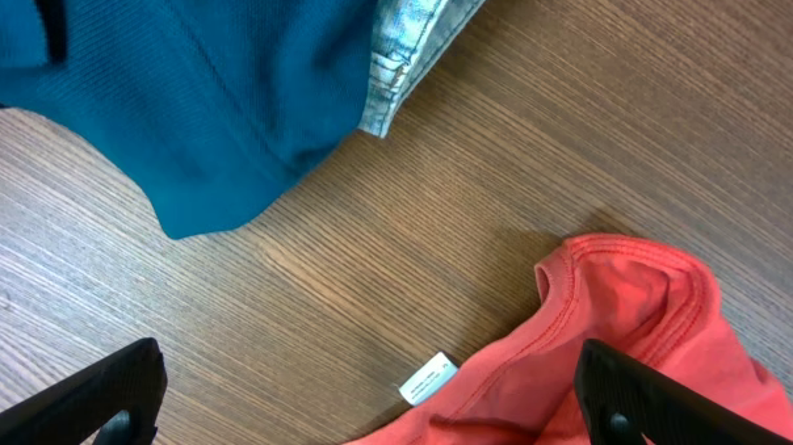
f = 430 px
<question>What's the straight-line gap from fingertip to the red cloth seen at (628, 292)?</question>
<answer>~18.2 centimeters</answer>
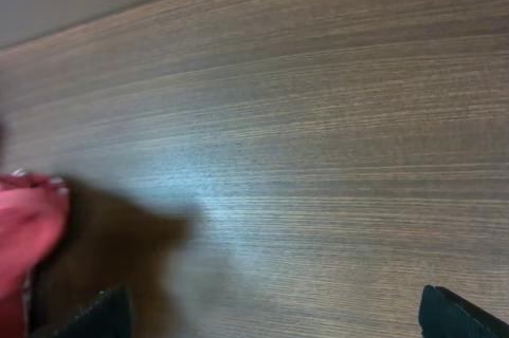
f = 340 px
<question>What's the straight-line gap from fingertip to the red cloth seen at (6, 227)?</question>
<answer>~26.9 centimeters</answer>
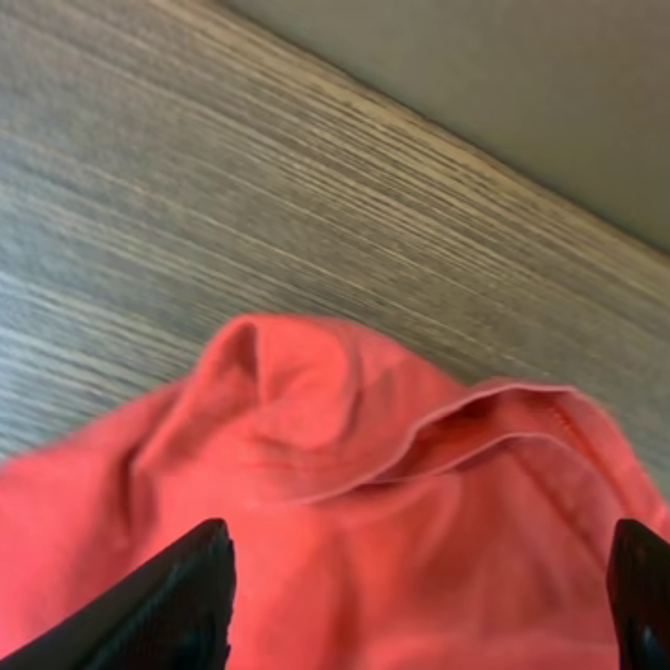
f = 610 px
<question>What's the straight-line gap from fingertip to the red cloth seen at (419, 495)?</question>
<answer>~7.2 centimeters</answer>
